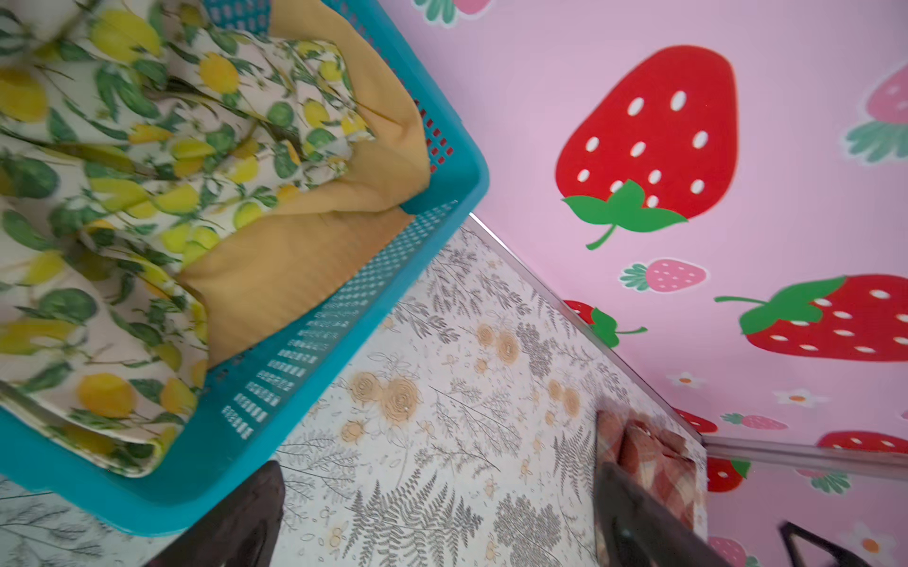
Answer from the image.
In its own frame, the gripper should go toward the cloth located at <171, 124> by 16.3 cm to the left and 9.0 cm up.
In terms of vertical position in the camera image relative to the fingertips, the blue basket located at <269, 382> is further up.
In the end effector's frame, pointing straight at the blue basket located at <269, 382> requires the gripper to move down.
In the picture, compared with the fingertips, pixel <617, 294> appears higher.
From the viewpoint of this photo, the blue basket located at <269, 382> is 22.4 cm away.
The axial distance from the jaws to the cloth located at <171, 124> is 16.0 cm.
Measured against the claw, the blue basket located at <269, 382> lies left.
